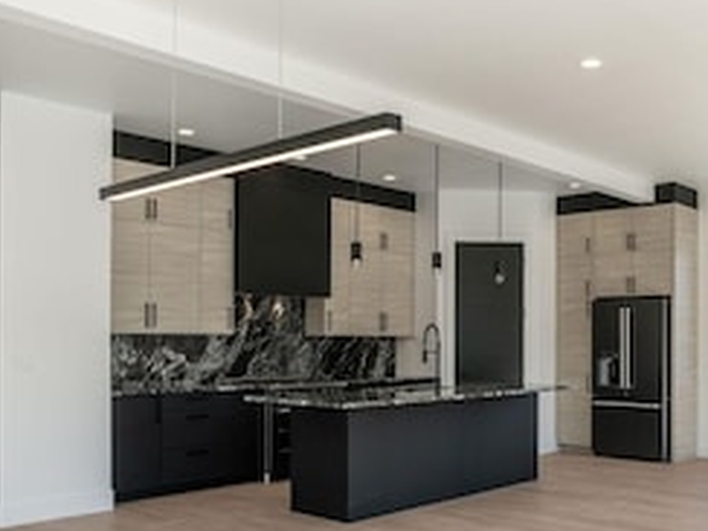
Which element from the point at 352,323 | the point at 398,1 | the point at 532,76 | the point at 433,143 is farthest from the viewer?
the point at 352,323

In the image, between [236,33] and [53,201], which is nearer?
[236,33]

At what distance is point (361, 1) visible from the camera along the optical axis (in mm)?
4273

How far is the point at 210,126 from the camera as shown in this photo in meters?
6.63

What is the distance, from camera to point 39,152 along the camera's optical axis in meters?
5.98

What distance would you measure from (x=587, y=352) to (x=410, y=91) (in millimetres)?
4346

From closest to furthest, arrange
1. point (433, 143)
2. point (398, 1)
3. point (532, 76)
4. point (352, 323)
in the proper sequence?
point (398, 1), point (532, 76), point (433, 143), point (352, 323)

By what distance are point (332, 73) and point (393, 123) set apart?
79.2 inches

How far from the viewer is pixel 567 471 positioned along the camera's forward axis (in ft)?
24.5

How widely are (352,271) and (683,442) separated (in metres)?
3.94

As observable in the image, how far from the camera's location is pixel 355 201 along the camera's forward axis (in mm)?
8466

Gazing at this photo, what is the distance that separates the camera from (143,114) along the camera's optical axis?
636 centimetres

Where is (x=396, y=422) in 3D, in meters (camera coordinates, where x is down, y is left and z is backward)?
(1.17, -0.34, -5.87)

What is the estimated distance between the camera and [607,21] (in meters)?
4.34

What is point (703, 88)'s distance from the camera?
5358mm

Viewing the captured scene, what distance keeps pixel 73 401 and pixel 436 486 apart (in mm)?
2725

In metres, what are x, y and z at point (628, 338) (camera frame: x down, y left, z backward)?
(0.78, -2.95, -8.24)

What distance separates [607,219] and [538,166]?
218 centimetres

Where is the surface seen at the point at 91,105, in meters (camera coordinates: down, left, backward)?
(-1.09, 1.80, -6.18)

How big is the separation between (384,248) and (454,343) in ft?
4.33

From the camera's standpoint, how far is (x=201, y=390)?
22.4 ft

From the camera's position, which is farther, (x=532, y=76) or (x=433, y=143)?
(x=433, y=143)

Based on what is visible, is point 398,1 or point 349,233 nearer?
point 398,1
